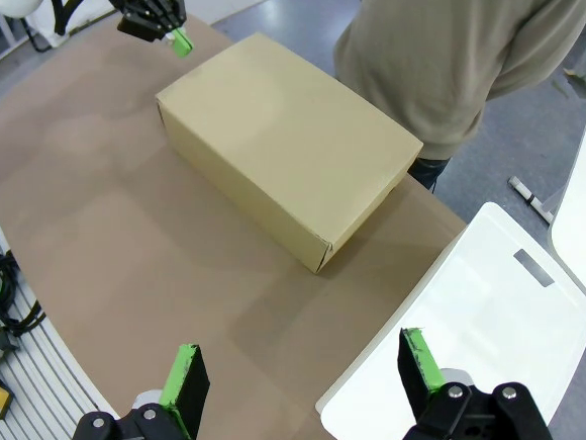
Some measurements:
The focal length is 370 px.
- What's the depth of the point at <200, 253> in this frame in cm? A rough figure will do.
- ~53 centimeters
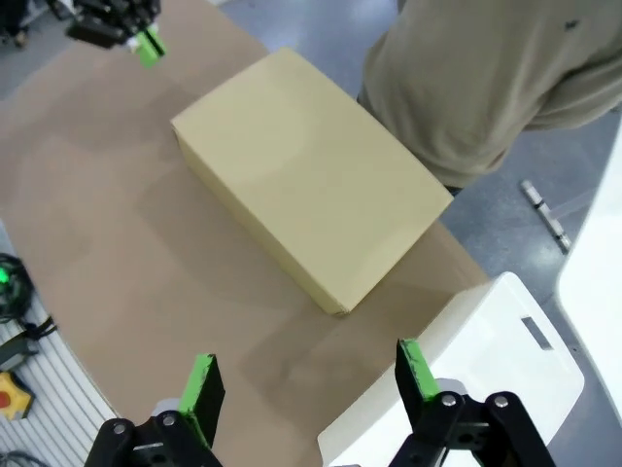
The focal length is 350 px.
- What's the depth of the point at <368, 318> in this frame in cm? A rough figure will do.
- ~52 centimeters
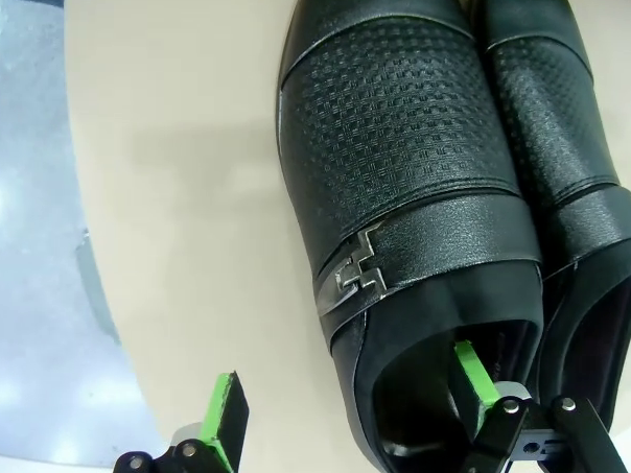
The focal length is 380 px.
- What's the depth of the buckled shoe at <409, 176> in this frame in cm? A rough figure will do.
- ~12 centimeters
